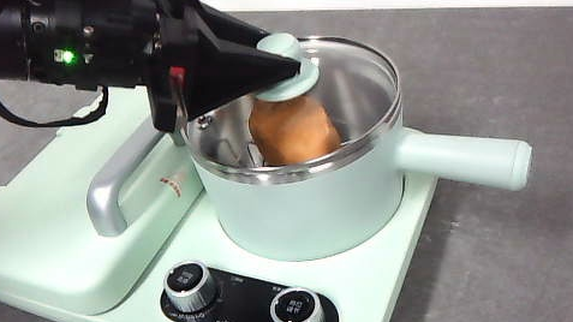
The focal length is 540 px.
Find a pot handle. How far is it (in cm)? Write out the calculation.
Position in the image: (491, 162)
Endpoints: (396, 148), (528, 167)
Span in pixels = √((528 - 396)² + (167 - 148)²) = 133 px
True span ≈ 8.1 cm
Distance = focal length · true span / span in pixels = 540 · 8.1 / 133 = 32.9 cm
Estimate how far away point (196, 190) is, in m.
0.460
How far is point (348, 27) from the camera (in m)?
0.726
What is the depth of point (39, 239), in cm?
42.3
